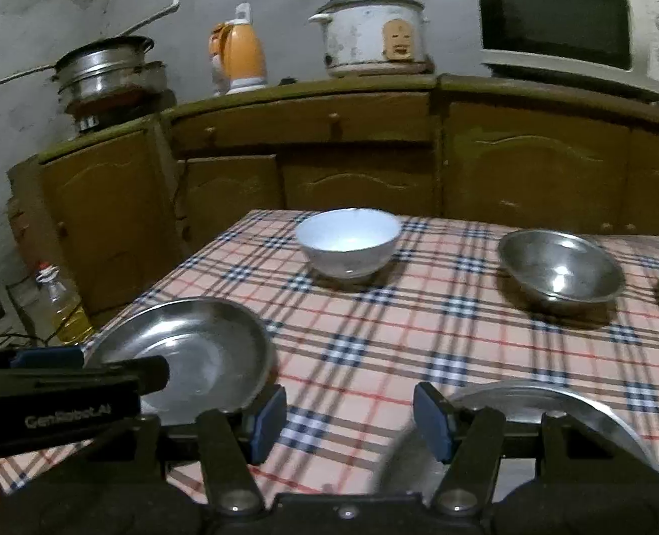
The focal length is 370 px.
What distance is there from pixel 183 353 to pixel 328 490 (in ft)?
0.723

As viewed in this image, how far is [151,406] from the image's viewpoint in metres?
0.310

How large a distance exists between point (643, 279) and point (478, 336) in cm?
30.7

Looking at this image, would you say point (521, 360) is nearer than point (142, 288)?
Yes

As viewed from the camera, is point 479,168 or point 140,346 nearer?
point 140,346

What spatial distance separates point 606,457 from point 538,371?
0.926 feet

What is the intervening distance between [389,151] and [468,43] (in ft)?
1.871

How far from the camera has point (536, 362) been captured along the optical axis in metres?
0.307

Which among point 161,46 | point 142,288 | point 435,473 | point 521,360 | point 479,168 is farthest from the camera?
point 161,46

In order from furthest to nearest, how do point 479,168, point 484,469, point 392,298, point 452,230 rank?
1. point 479,168
2. point 452,230
3. point 392,298
4. point 484,469

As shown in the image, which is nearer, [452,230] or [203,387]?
[203,387]

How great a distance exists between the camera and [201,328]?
1.288 ft

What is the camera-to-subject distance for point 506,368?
307 mm

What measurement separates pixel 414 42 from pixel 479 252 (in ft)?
2.004

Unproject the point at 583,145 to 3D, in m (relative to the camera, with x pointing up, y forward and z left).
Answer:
(0.239, 0.552, -0.464)

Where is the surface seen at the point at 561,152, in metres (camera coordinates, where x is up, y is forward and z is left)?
(0.226, 0.580, -0.426)

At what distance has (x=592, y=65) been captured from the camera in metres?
0.522

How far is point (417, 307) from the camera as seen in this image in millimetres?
404

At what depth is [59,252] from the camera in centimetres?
99.4

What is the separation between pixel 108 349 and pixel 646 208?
2.953 ft

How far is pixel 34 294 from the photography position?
1.471 metres

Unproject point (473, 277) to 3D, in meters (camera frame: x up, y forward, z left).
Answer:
(-0.010, 0.447, -0.180)

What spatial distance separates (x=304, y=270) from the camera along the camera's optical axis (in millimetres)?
504
